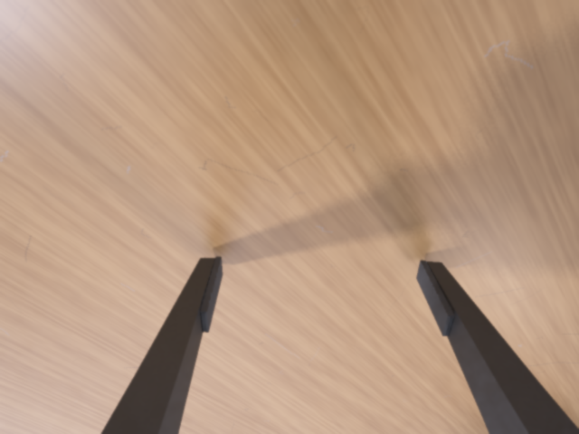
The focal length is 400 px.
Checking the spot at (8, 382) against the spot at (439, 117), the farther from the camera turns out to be the spot at (8, 382).
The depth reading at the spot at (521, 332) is 13 cm.
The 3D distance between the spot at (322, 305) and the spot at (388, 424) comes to 9 cm.
